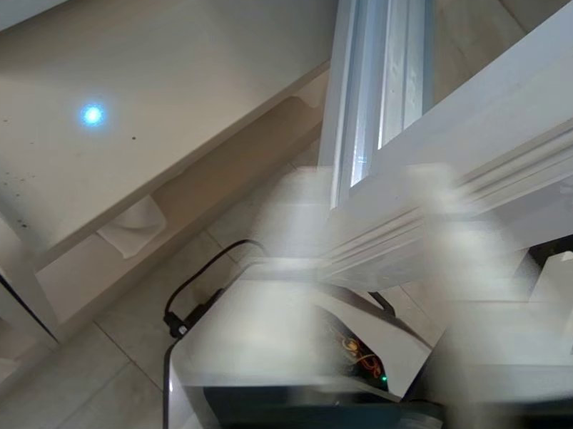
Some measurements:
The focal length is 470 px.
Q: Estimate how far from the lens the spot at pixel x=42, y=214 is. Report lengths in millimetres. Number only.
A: 253
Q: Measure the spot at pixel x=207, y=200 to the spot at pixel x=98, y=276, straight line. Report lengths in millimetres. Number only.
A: 210
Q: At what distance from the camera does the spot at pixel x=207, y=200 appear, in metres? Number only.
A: 0.822
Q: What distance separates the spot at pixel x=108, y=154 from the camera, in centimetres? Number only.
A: 27.5
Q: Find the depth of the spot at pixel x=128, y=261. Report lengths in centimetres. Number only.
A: 74.1
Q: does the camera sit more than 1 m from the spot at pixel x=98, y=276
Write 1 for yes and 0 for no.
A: 0
